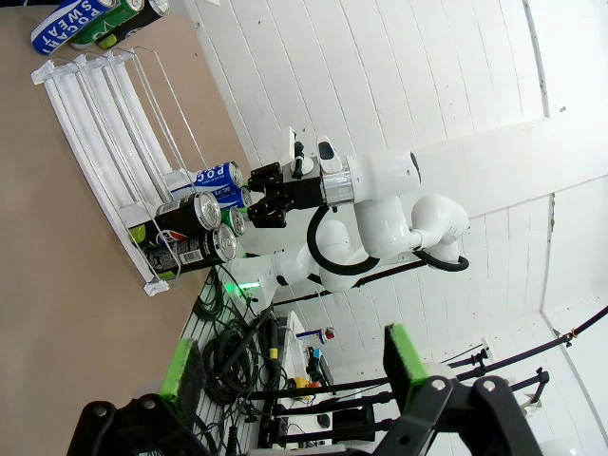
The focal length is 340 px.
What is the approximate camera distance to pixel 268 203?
1.964 ft

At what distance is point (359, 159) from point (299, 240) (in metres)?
1.65

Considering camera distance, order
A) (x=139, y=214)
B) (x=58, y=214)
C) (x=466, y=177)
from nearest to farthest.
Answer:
(x=58, y=214), (x=139, y=214), (x=466, y=177)

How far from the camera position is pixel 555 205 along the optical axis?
199.3 cm

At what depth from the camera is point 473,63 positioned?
1672mm

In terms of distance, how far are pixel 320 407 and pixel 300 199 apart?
2.307 ft

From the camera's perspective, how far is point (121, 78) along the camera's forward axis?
1.699ft

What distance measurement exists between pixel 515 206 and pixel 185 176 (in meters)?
2.20

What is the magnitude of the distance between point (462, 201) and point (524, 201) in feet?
1.63

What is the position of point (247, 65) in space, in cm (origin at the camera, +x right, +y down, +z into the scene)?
(-30.9, -94.5, 179.1)

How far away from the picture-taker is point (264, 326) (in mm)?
1227

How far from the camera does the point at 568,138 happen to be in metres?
1.72

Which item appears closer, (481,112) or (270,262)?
(270,262)

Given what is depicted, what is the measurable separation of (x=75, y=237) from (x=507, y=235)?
2.48 meters

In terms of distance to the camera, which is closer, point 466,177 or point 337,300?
point 466,177

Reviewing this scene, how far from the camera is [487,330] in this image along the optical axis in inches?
100.30

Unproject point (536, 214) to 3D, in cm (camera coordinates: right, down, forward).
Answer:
(166.3, -11.6, 203.9)

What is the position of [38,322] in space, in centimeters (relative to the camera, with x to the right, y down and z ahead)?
(-28.7, 10.0, 28.7)

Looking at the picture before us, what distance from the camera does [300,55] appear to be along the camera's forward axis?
175.6 cm

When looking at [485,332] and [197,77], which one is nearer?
[197,77]

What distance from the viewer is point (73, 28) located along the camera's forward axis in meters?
0.32

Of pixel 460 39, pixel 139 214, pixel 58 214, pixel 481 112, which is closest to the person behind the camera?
pixel 58 214

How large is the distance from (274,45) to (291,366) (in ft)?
5.37
